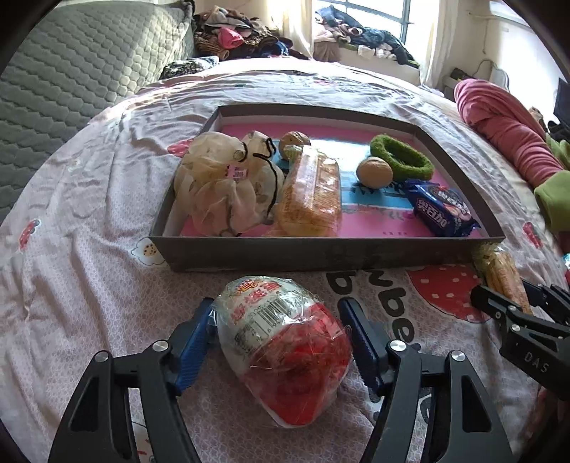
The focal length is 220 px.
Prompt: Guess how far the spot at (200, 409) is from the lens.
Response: 8.4 cm

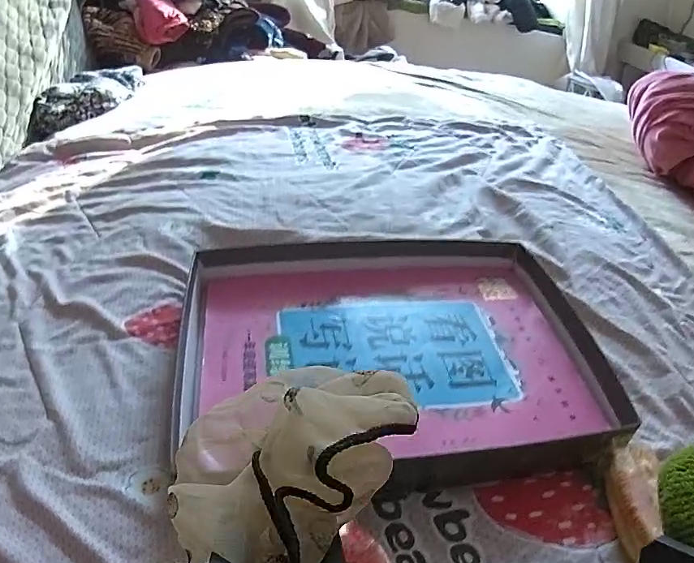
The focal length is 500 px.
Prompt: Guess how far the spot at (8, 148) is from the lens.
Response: 87.7 cm

